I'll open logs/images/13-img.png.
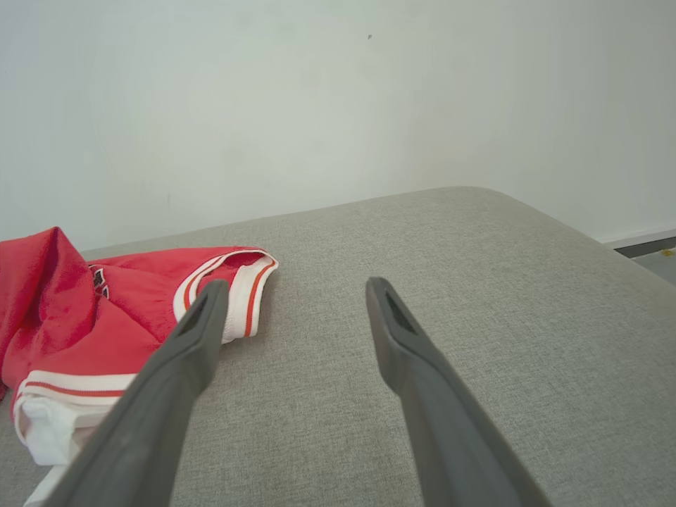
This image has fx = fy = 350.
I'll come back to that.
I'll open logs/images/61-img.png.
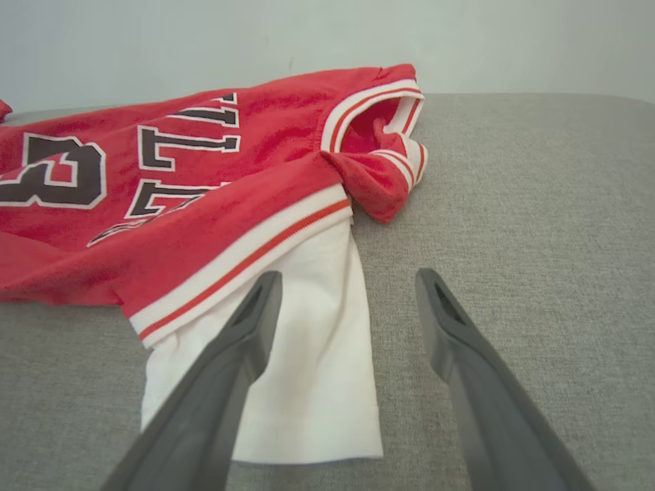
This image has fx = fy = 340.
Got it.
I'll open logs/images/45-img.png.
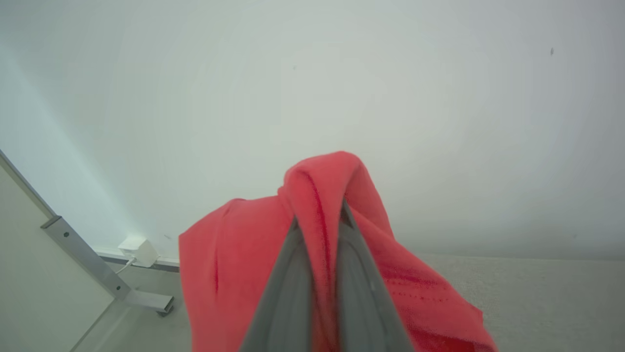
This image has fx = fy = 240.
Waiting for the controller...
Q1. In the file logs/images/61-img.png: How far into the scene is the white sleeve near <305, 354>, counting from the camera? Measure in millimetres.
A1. 140

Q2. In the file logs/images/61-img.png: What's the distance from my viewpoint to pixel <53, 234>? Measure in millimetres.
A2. 215

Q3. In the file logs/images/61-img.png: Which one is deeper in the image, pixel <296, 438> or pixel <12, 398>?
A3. pixel <12, 398>

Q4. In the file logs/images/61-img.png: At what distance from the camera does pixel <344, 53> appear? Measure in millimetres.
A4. 566

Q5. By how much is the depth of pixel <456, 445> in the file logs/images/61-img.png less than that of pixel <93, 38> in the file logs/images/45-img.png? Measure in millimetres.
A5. 336

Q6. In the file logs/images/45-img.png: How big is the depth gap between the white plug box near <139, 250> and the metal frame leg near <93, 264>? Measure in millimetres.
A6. 147

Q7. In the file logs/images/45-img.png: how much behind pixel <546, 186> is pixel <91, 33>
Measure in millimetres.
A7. 63

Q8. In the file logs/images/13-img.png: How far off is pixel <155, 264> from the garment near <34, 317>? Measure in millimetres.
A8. 91

